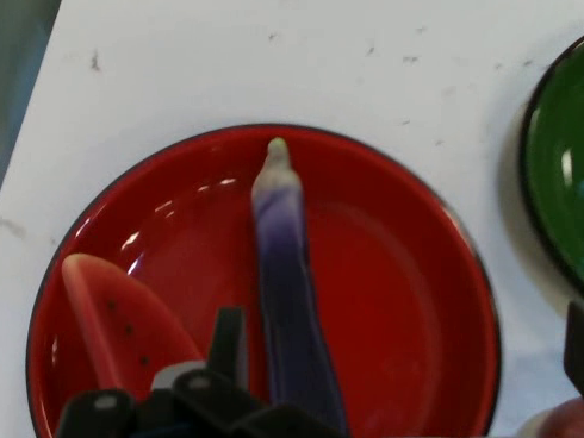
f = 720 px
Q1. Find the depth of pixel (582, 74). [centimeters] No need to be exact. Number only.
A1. 42

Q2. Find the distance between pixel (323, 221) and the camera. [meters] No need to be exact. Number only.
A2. 0.42

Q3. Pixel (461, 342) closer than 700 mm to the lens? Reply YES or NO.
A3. YES

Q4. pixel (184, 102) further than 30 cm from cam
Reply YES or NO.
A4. YES

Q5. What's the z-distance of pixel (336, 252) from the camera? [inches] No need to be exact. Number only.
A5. 16

